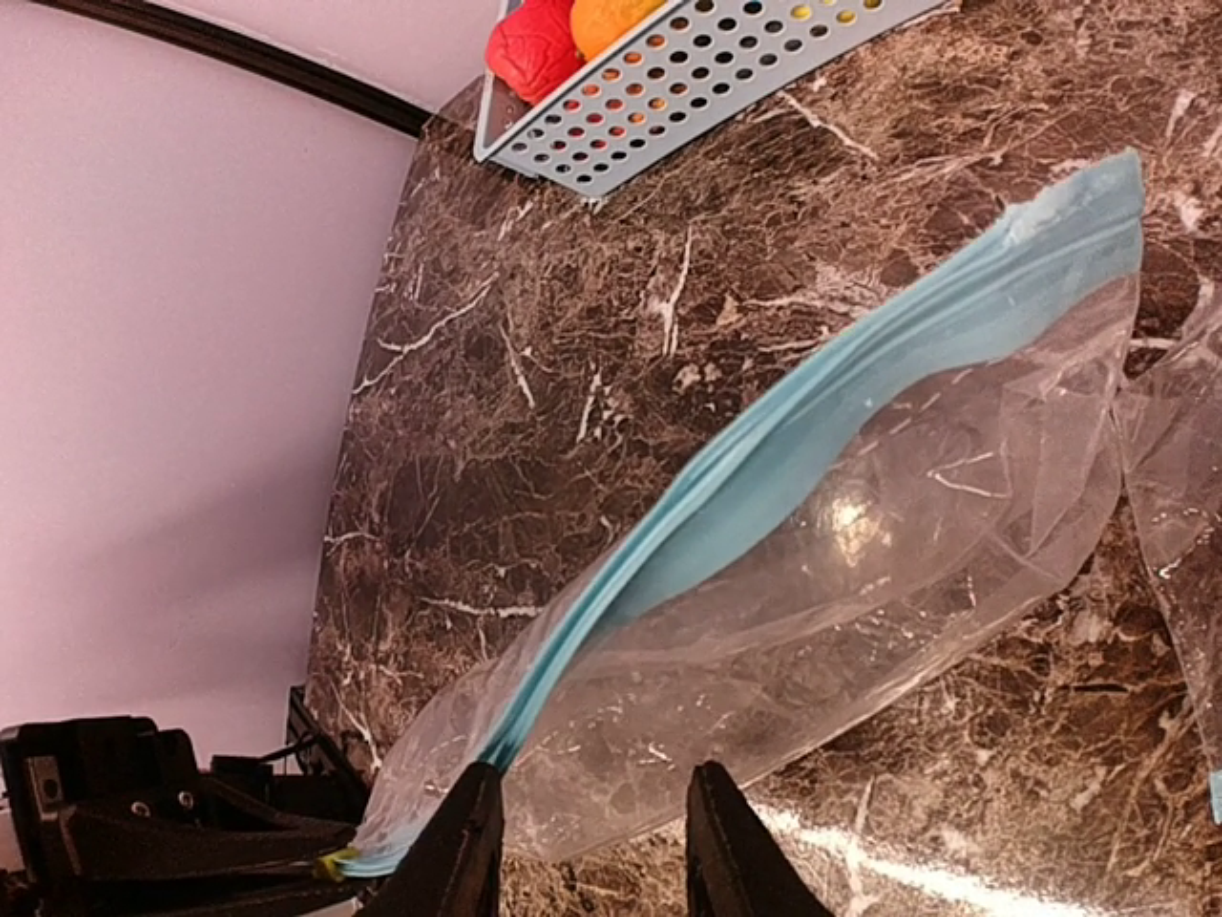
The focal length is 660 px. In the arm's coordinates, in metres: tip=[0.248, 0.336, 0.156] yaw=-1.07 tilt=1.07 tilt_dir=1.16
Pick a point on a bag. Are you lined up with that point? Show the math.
Bag: at (919, 486)
Spot straight below the gripper: (928, 708)
Offset right in the image ≈ 0.005 m
Offset up in the image ≈ 0.075 m
Image right, in the arm's axes = (cos(yaw), sin(yaw)) = (cos(-1.07), sin(-1.07)) = (0.480, -0.877)
Image up, in the arm's axes = (-sin(yaw), cos(yaw)) = (0.877, 0.480)
Move = offset right * image right + offset up * image up = 0.005 * (0.480, -0.877) + 0.075 * (0.877, 0.480) = (0.068, 0.032) m
Target = tip + move = (0.248, 0.336) + (0.068, 0.032) = (0.316, 0.368) m
Length of the move = sqrt(0.068^2 + 0.032^2) = 0.075 m
Lined up (within 0.02 m)? 0.075 >= 0.02, so no
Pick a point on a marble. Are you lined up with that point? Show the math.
Marble: at (562, 342)
Spot straight below the gripper: (928, 708)
Offset right in the image ≈ -0.193 m
Offset up in the image ≈ 0.206 m
Image right, in the arm's axes = (cos(yaw), sin(yaw)) = (cos(-1.07), sin(-1.07)) = (0.480, -0.877)
Image up, in the arm's axes = (-sin(yaw), cos(yaw)) = (0.877, 0.480)
Move = offset right * image right + offset up * image up = -0.193 * (0.480, -0.877) + 0.206 * (0.877, 0.480) = (0.088, 0.268) m
Target = tip + move = (0.248, 0.336) + (0.088, 0.268) = (0.336, 0.604) m
Length of the move = sqrt(0.088^2 + 0.268^2) = 0.282 m
Lined up (within 0.02 m)? 0.282 >= 0.02, so no
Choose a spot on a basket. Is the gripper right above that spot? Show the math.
Basket: at (701, 58)
Spot straight below the gripper: (928, 708)
Offset right in the image ≈ -0.032 m
Offset up in the image ≈ 0.281 m
Image right, in the arm's axes = (cos(yaw), sin(yaw)) = (cos(-1.07), sin(-1.07)) = (0.480, -0.877)
Image up, in the arm's axes = (-sin(yaw), cos(yaw)) = (0.877, 0.480)
Move = offset right * image right + offset up * image up = -0.032 * (0.480, -0.877) + 0.281 * (0.877, 0.480) = (0.231, 0.163) m
Target = tip + move = (0.248, 0.336) + (0.231, 0.163) = (0.479, 0.499) m
Length of the move = sqrt(0.231^2 + 0.163^2) = 0.283 m
Lined up (within 0.02 m)? 0.283 >= 0.02, so no
